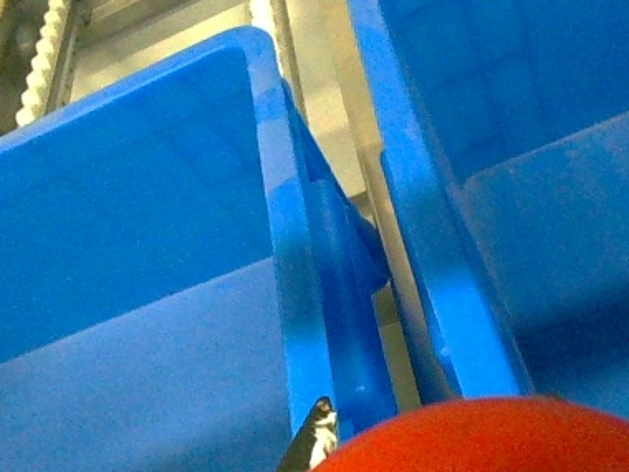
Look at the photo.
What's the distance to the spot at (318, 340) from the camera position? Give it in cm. 21.2 cm
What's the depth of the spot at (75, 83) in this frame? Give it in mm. 931 mm
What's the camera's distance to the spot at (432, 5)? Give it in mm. 336 mm
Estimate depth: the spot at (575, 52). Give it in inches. 14.4 in
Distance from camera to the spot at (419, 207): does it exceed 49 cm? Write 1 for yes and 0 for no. 0
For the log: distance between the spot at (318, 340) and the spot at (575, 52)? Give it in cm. 25.1 cm
